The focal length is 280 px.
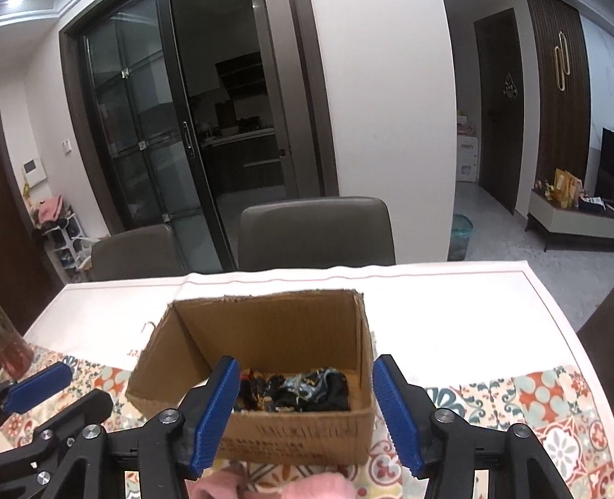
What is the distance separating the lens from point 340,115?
116.1 centimetres

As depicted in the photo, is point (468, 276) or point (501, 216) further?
point (501, 216)

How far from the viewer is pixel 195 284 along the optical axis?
619 mm

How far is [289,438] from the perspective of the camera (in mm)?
197

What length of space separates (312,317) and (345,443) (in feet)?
0.484

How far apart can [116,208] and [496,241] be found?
9.262ft

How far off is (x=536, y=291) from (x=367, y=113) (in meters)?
1.002

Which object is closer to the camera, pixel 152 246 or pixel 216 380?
pixel 216 380

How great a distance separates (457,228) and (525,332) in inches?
54.83

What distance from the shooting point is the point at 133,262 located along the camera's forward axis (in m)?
0.716

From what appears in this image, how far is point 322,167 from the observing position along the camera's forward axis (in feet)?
4.298

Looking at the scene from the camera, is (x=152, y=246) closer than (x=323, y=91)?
Yes

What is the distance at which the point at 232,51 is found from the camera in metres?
2.686

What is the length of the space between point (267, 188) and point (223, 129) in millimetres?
1036

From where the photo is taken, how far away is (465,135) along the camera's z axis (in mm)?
2813

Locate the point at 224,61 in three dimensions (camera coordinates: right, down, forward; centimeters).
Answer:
(-97.1, -232.0, 276.8)

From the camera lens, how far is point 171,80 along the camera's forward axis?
118.5cm

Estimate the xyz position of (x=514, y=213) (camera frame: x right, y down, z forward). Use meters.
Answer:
(2.006, -0.420, 2.191)

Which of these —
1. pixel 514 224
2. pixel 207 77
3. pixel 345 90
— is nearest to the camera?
pixel 345 90

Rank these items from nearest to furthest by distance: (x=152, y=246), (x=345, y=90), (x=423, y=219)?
(x=152, y=246)
(x=345, y=90)
(x=423, y=219)

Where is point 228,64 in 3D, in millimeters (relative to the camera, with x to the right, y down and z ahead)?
(-929, -2275, 2803)

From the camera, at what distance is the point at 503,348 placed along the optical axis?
34.3cm

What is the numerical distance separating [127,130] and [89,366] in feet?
4.955
